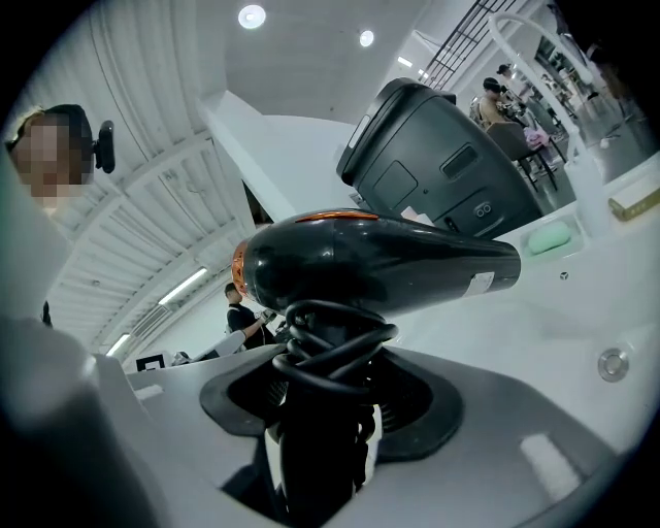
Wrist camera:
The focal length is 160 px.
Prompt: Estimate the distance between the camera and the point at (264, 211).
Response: 280.6 cm

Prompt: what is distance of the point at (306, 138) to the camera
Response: 145.1 cm

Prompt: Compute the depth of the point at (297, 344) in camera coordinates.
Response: 9.0 cm

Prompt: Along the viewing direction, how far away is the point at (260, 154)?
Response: 57.4 cm

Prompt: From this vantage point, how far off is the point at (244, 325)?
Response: 148.2 cm

